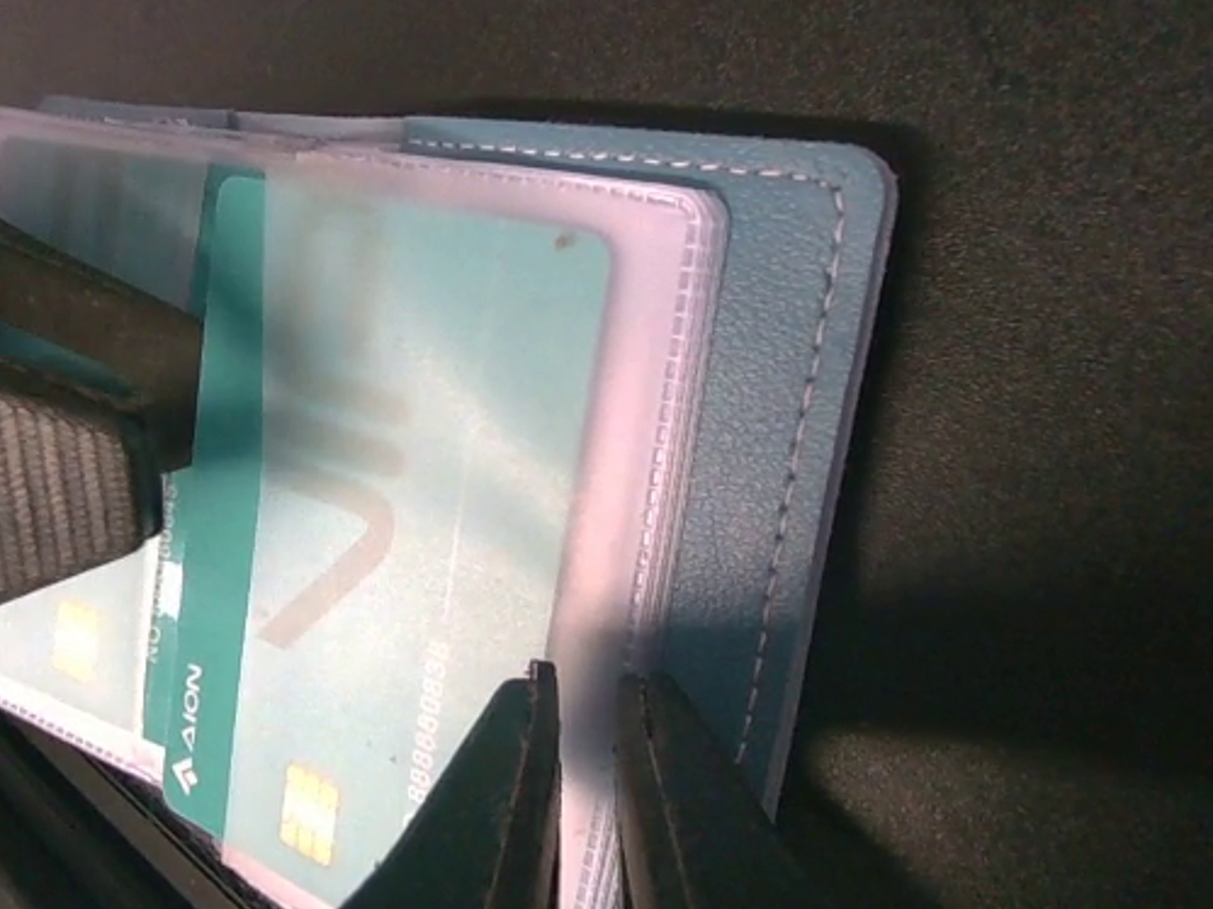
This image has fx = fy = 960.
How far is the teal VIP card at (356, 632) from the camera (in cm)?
11.9
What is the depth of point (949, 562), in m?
0.084
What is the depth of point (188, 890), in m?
0.175
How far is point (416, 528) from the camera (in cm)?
10.7
